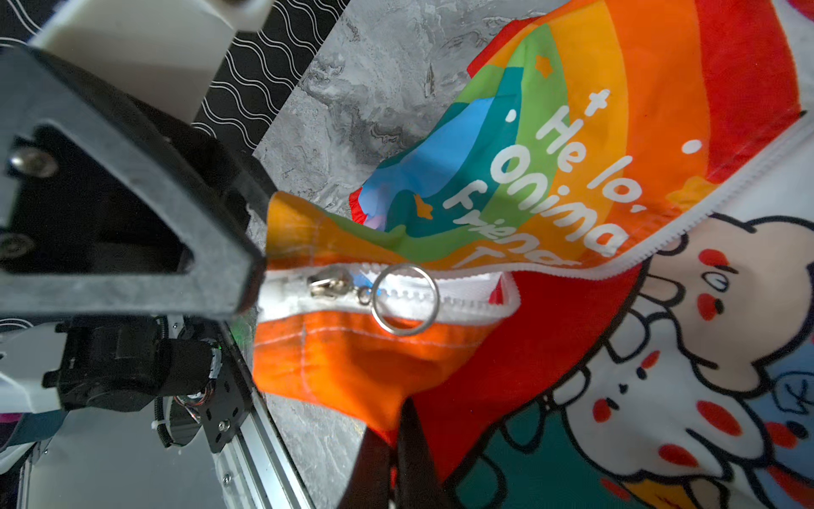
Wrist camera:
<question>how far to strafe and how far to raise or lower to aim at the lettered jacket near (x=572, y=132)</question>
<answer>4.7 in right, 2.6 in up</answer>
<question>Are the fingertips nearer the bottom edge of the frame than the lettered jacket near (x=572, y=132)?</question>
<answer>yes</answer>
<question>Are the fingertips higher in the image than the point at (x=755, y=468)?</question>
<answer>yes</answer>
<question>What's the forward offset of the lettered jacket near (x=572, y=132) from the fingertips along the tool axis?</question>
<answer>5.2 in</answer>
